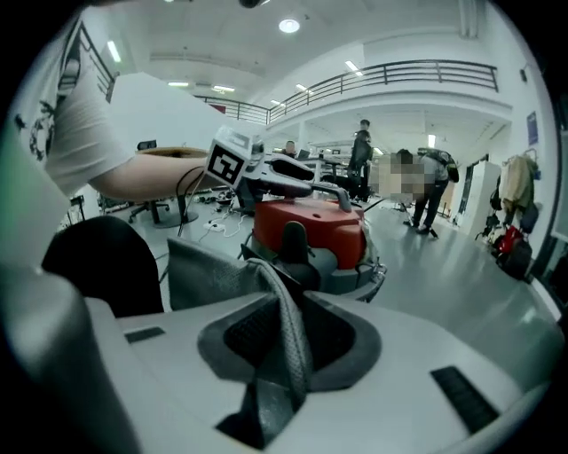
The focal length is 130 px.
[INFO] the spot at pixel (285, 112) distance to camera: 4.70 meters.
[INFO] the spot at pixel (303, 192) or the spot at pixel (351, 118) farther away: The spot at pixel (351, 118).
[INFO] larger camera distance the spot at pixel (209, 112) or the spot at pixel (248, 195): The spot at pixel (209, 112).
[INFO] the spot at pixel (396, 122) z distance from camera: 2.68 meters.
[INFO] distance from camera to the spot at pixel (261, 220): 0.22 meters.
